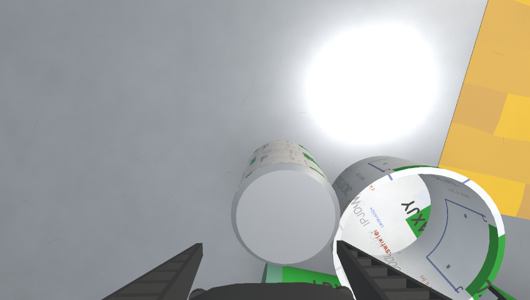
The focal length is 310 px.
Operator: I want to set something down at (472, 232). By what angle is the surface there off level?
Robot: approx. 85 degrees
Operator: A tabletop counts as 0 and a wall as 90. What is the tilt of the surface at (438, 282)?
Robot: approx. 84 degrees
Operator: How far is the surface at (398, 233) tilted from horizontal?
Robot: approx. 0 degrees
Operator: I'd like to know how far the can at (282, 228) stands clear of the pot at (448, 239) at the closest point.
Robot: approx. 0.5 cm
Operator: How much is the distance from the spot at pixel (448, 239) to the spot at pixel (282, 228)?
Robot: approx. 17.6 cm
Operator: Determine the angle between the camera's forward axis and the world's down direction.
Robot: approx. 10 degrees
